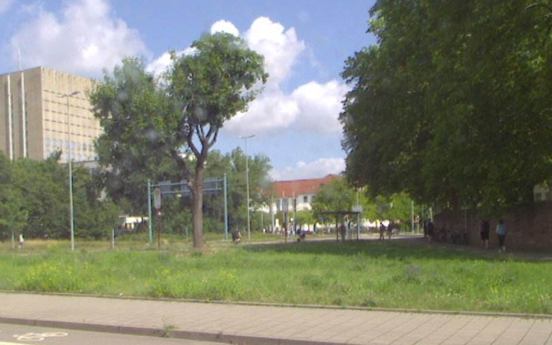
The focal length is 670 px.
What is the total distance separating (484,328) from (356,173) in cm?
4038

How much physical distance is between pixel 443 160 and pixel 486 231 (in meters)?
4.58

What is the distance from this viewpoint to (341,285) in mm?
16147

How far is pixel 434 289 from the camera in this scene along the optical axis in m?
14.4

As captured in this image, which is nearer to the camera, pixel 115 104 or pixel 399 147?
pixel 115 104

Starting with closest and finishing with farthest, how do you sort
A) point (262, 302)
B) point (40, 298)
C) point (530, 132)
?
1. point (262, 302)
2. point (40, 298)
3. point (530, 132)

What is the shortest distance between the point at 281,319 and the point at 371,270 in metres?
11.4

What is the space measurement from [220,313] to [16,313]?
4144 mm

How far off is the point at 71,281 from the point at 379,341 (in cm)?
905

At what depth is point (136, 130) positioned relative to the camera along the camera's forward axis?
31.9 meters

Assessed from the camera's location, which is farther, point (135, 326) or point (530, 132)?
point (530, 132)

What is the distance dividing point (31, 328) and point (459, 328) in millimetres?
7121

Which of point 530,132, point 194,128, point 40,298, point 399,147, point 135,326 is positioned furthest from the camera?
point 399,147

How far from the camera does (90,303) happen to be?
542 inches

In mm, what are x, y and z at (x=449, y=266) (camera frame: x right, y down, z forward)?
(5652, 3025, 22634)

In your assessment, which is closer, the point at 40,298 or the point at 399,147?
the point at 40,298

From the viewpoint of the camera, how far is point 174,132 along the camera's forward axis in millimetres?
33262

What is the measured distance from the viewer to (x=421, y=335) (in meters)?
9.66

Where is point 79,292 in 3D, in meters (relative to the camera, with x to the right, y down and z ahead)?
(-4.66, 2.69, 15.31)

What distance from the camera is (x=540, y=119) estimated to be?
2951 cm

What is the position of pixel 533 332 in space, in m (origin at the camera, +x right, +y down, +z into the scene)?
(3.62, 2.19, 9.75)

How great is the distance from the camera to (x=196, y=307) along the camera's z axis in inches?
506

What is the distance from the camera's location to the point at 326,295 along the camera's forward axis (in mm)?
13801
